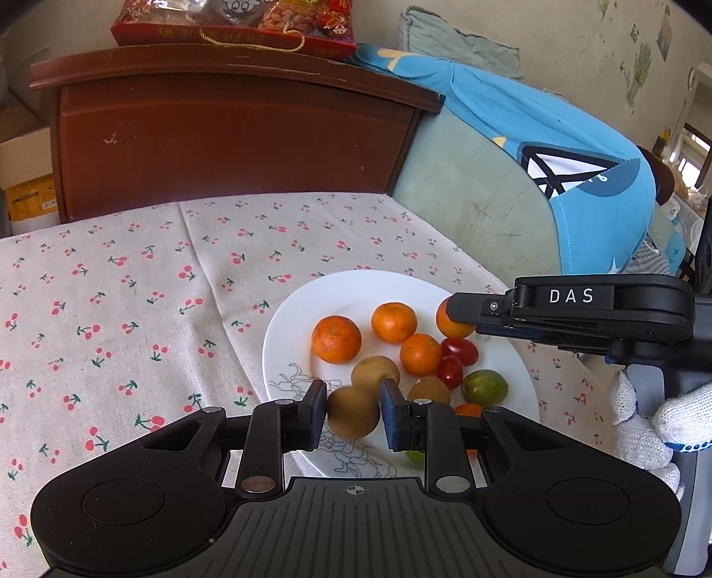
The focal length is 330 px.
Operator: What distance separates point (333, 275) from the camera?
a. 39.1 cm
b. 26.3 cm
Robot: b.
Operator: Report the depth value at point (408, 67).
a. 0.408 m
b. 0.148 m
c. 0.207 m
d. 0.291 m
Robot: a.
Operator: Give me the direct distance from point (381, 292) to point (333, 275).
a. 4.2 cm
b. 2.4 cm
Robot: a.
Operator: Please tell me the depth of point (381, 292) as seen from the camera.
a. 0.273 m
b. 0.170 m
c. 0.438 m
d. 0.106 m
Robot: a.
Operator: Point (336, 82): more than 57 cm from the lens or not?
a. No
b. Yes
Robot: a.
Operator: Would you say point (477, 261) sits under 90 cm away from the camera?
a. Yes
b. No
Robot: a.
